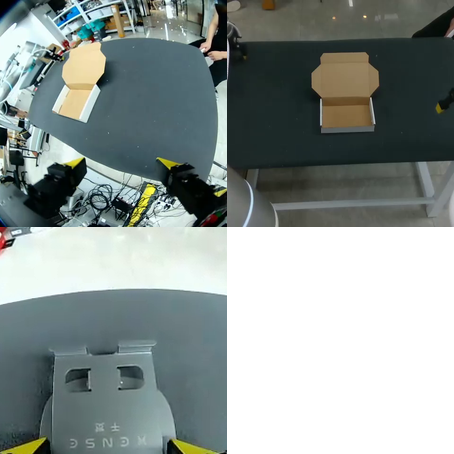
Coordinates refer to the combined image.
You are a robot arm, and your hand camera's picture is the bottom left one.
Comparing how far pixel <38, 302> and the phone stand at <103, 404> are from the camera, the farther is pixel <38, 302>.
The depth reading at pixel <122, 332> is 5.7 inches.
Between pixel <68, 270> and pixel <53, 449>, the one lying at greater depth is pixel <68, 270>.
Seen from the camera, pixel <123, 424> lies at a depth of 3.7 inches.
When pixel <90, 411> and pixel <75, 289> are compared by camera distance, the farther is pixel <75, 289>.
